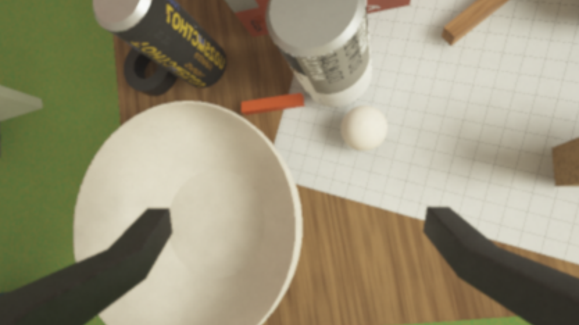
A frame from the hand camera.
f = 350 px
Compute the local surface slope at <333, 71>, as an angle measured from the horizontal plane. 90°
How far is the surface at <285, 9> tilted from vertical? 90°
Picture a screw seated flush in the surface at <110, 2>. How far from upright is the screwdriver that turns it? 0°
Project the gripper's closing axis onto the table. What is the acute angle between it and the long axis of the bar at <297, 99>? 3°
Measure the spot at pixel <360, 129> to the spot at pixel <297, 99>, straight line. 8 cm
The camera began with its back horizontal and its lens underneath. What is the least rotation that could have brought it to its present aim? 17°
